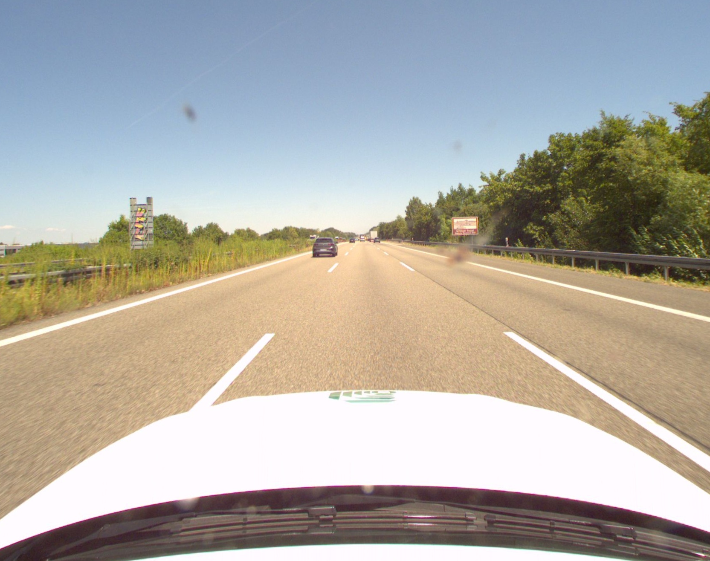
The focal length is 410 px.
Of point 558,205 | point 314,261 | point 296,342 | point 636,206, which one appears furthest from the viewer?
point 558,205

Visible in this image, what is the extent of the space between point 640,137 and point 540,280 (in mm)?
10870

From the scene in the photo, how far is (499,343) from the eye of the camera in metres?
5.89

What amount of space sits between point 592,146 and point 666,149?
3673 millimetres

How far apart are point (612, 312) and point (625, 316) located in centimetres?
44

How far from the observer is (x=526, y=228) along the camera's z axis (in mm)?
31274

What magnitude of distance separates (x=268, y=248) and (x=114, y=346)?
2601 centimetres

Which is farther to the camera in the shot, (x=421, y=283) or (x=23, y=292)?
(x=421, y=283)

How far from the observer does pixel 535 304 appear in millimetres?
9001

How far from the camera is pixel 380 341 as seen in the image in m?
6.20

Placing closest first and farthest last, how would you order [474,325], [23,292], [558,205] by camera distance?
[474,325]
[23,292]
[558,205]

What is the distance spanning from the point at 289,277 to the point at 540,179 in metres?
25.3

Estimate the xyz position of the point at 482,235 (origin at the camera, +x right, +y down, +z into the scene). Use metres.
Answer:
(15.76, -5.68, 50.88)

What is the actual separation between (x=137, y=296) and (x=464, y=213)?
4661 centimetres

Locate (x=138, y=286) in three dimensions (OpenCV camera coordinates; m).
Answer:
(-6.35, 0.14, 12.28)

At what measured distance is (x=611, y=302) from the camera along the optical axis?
29.9 ft

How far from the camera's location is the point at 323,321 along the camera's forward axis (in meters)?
7.55

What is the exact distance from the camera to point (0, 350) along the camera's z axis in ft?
19.6

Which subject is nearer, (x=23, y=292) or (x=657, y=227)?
(x=23, y=292)

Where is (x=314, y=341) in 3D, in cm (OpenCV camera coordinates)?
(-59, 85, 615)

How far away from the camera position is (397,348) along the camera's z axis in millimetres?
5676

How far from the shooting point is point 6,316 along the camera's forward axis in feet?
25.7

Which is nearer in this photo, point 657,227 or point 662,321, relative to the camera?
point 662,321
